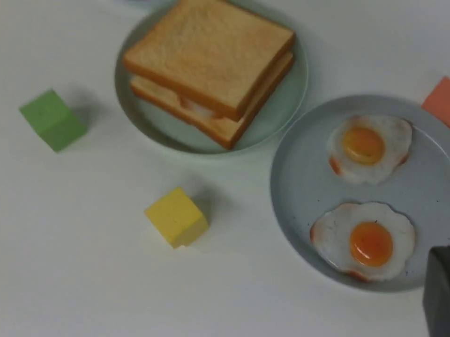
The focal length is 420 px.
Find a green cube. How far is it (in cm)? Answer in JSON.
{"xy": [56, 124], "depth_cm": 37.6}
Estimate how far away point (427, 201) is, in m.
0.389
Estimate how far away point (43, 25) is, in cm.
45.6
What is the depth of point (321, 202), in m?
0.385
